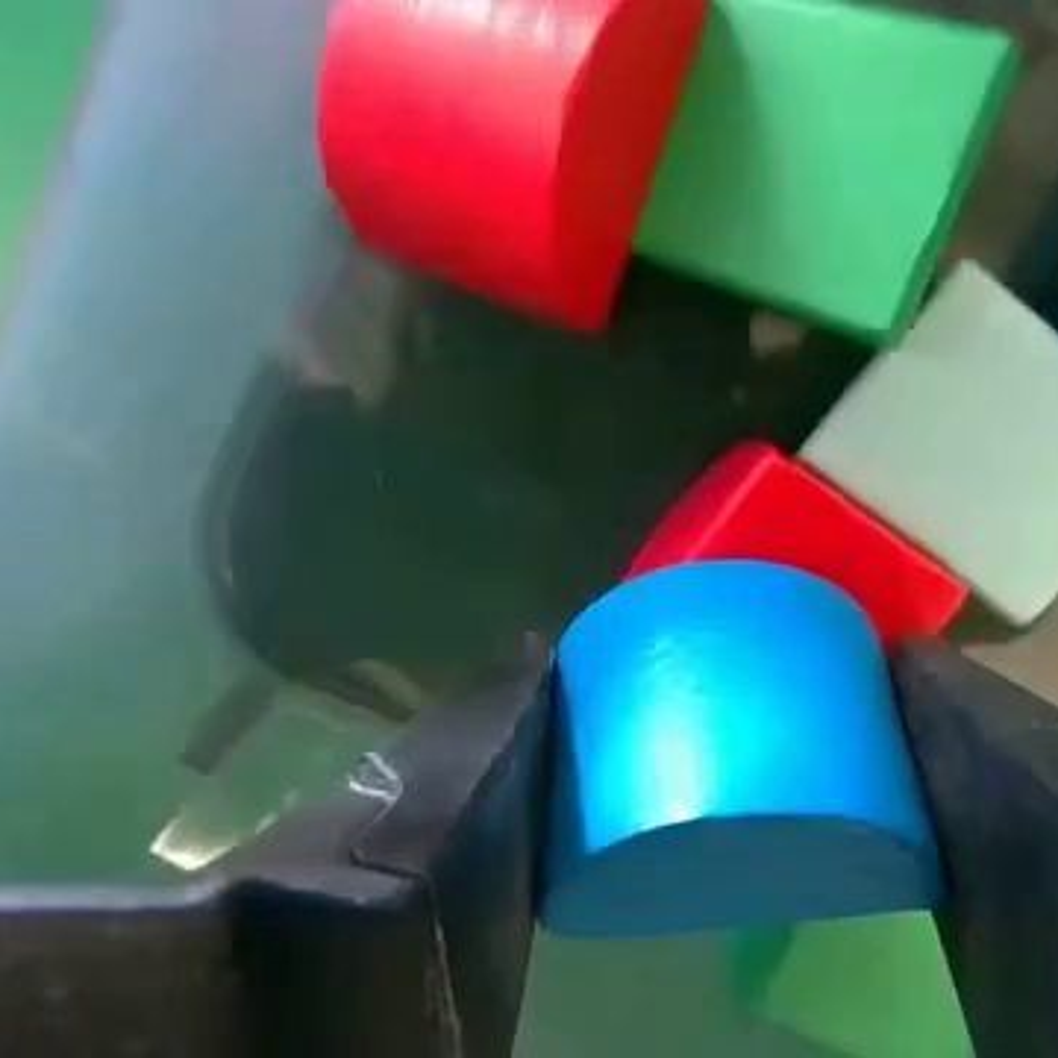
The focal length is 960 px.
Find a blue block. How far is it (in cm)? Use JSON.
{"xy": [736, 803], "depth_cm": 7.8}
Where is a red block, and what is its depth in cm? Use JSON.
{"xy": [495, 101], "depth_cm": 9.1}
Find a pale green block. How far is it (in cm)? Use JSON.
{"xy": [985, 442], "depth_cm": 11.1}
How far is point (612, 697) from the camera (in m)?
0.089
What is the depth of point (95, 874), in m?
0.144
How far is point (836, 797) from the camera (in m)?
0.080
